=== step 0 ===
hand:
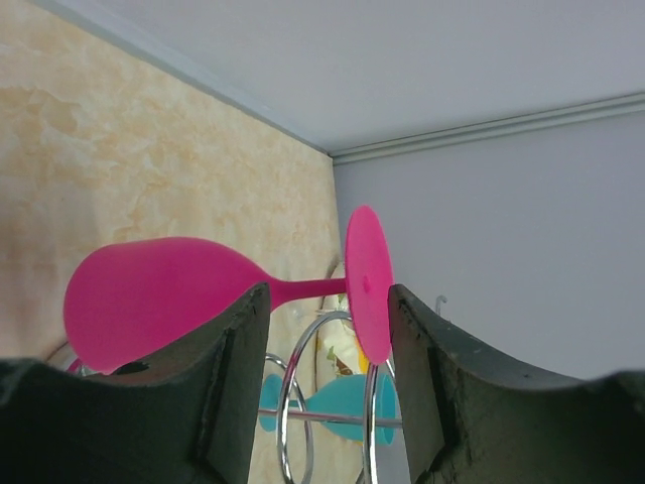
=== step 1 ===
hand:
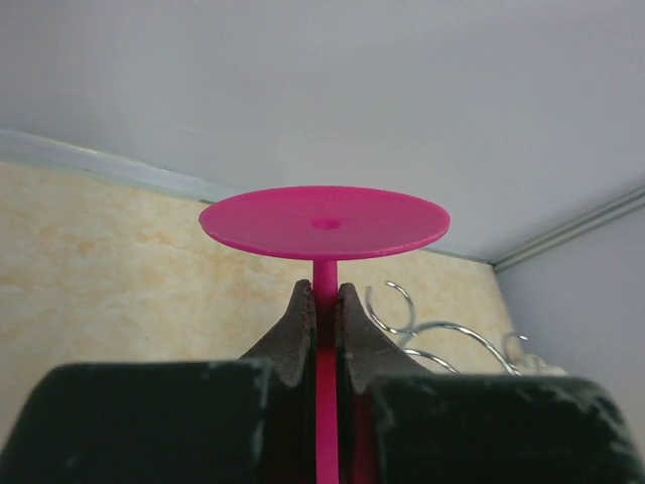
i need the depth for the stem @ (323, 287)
126 mm

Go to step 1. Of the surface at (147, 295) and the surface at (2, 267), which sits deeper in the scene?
the surface at (147, 295)

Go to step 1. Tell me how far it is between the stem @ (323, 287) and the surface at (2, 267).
388 mm

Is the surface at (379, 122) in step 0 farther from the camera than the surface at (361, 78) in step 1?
yes

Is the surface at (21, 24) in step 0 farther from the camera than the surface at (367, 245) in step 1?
yes

